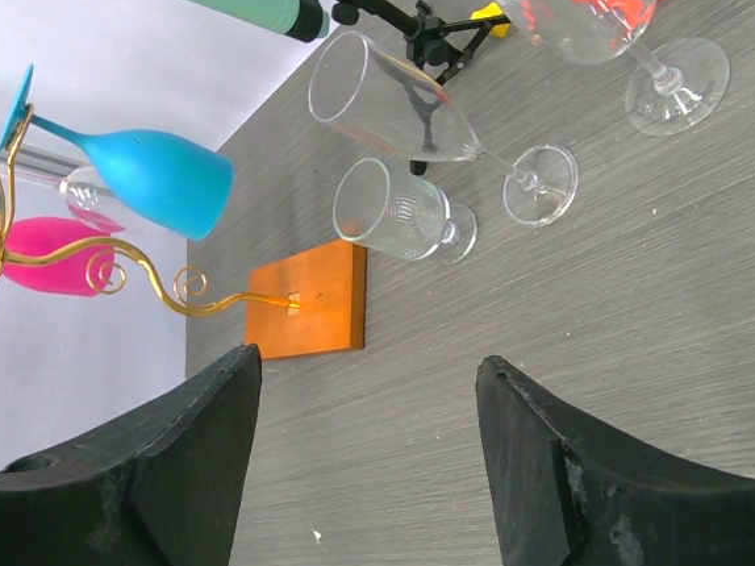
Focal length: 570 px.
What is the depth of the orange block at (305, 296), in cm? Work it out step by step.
True size ≈ 11.8 cm
Edges: (305, 252), (305, 354)
Size in pixels = 354 − 252 = 102 px
Distance from the camera = focal length × true size ÷ size in pixels = 570 × 11.8 ÷ 102 = 65.9 cm
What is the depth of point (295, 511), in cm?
62.8
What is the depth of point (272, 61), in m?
0.80
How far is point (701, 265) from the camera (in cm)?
35.8
